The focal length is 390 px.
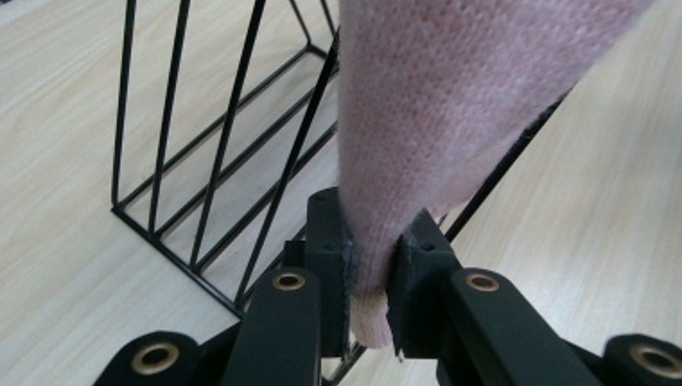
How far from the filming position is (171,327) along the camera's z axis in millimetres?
199

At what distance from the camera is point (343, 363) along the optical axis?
201 mm

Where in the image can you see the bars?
(216, 142)

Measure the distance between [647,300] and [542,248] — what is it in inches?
2.61

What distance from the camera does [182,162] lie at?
248mm

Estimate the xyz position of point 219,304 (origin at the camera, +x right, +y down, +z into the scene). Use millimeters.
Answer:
(-66, 60, 208)

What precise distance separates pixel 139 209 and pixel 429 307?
0.205m

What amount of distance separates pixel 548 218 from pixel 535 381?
0.797 ft

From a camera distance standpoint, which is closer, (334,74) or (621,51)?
(334,74)

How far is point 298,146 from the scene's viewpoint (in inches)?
5.71

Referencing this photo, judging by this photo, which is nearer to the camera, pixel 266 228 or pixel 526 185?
pixel 266 228

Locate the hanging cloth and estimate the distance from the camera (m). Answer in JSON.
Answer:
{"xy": [447, 96], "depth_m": 0.058}

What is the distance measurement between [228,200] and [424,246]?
0.182m

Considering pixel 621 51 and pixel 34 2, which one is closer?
pixel 34 2

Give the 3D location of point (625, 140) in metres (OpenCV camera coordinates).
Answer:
(0.218, -0.040, 0.305)

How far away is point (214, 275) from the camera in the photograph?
0.215 m

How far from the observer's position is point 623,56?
14.03 inches

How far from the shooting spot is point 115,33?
0.978ft

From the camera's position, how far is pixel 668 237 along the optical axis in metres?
0.266
